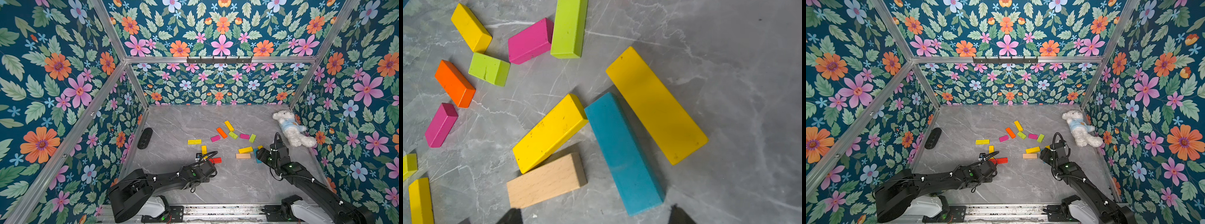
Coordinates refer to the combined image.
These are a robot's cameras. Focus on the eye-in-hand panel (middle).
object width the blue bar seen at (623, 153) ... 0.029m
depth at the tabletop seen at (756, 87) ... 0.134m
more remote of the blue bar seen at (623, 153) and the slanted yellow bar seen at (548, 133) ... the slanted yellow bar
the long yellow bar seen at (655, 105) depth from viewpoint ... 0.151m
